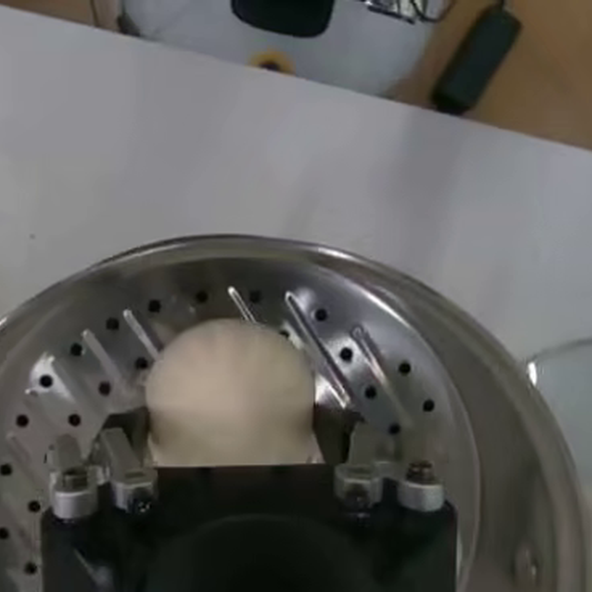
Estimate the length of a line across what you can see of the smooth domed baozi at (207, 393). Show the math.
Real span ≈ 7.6 cm
Endpoints: (146, 397), (313, 388)
Span in the image = √((313 − 146)² + (397 − 388)²) = 167 px
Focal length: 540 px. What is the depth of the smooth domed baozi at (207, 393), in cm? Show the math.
Distance = focal length × real span ÷ span in the image = 540 × 7.6 ÷ 167 = 24.6 cm
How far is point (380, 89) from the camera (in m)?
0.938
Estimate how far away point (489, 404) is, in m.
0.261
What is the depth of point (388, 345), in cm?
27.9
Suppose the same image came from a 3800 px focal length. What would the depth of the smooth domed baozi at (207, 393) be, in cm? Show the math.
Distance = focal length × real span ÷ span in the image = 3800 × 7.6 ÷ 167 = 172.9 cm
